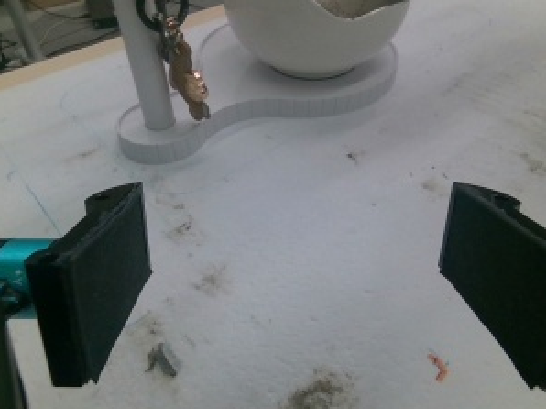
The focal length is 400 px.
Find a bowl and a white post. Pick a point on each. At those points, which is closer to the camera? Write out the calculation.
Bowl: pixel (312, 43), depth: about 26.2 cm
White post: pixel (140, 39), depth: about 22.5 cm
Compare the depths: 22.5 < 26.2
Answer: white post
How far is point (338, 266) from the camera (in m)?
0.201
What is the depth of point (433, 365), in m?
0.165
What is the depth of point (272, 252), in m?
0.208
